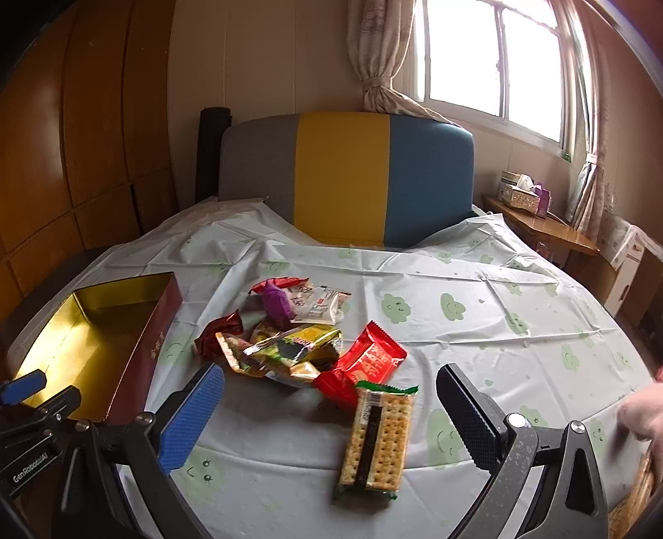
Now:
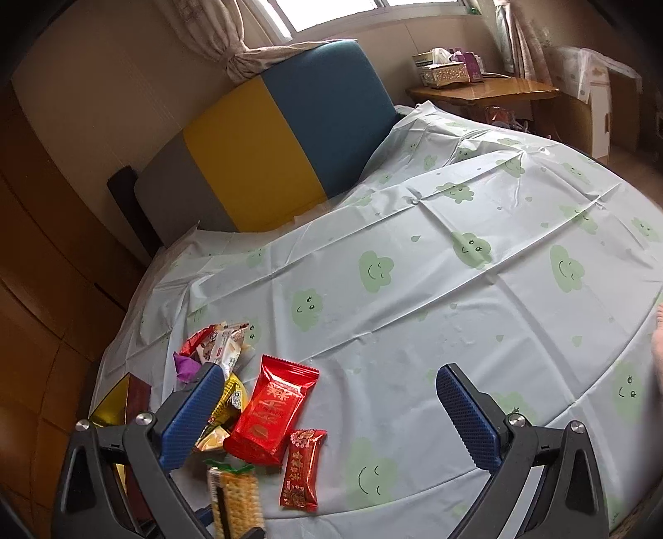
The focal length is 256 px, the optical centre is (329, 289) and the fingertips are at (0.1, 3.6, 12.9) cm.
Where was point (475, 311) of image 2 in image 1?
[515, 357]
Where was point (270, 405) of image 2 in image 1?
[373, 360]
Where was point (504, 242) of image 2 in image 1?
[536, 328]
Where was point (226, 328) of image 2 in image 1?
[326, 287]
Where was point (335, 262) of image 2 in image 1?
[422, 288]
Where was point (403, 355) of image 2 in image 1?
[469, 365]
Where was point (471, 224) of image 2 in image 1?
[518, 309]
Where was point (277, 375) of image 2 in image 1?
[378, 341]
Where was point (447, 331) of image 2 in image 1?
[497, 362]
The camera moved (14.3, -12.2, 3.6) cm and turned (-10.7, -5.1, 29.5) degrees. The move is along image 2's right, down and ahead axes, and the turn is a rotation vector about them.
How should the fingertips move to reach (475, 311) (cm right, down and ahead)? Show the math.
Same point in image 1: (515, 357)
Lens distortion: too large to triangulate
Depth: about 21.9 cm
Right of the camera: about 14.2 cm
Down from the camera: about 2.1 cm
From the fingertips = (right, down, depth) - fingertips = (14.2, 2.1, 21.9) - (0.1, 3.6, 12.9) = (14.1, -1.5, 9.0) cm
Would the fingertips close on that exact spot? no
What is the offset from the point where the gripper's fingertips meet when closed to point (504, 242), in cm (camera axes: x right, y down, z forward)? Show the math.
Same point in image 1: (536, 328)
Lens distortion: too large to triangulate
Depth: about 24.6 cm
Right of the camera: about 20.6 cm
Down from the camera: about -5.6 cm
From the fingertips = (right, down, depth) - fingertips = (20.6, -5.6, 24.6) - (0.1, 3.6, 12.9) = (20.5, -9.2, 11.7) cm
Would the fingertips close on that exact spot? no
